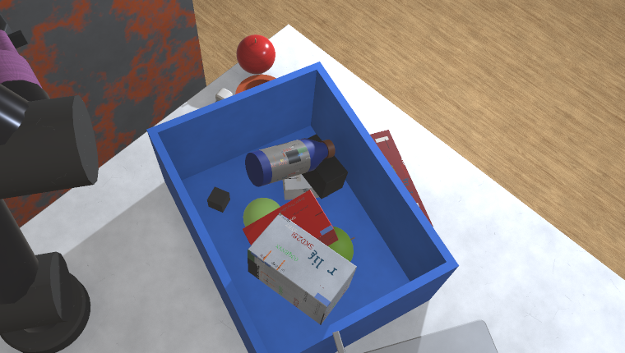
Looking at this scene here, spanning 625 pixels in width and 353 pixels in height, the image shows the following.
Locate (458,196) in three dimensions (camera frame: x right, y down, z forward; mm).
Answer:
(265, 37, 1048)

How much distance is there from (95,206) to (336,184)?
415 millimetres

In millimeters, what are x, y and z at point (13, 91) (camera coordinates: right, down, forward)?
(-321, -91, 625)

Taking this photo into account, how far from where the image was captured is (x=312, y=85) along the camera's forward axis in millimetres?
984

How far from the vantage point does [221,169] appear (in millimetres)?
1041

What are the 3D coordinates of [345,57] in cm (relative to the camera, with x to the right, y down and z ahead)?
(13.5, -48.2, 235.5)

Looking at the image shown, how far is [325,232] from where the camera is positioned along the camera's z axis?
85.2cm

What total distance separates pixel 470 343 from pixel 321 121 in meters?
0.450

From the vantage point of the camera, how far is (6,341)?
850mm

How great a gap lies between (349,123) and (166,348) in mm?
451

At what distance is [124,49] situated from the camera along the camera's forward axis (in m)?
1.409

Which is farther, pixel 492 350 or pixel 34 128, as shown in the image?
pixel 492 350

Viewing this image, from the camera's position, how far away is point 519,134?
2231mm

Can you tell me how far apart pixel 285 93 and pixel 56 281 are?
1.477ft

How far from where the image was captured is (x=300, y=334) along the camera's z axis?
910 millimetres

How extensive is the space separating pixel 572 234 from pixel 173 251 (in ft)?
5.182

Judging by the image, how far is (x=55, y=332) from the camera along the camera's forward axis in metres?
0.858

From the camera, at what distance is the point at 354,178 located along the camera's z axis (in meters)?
0.999

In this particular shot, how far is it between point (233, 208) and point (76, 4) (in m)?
0.579
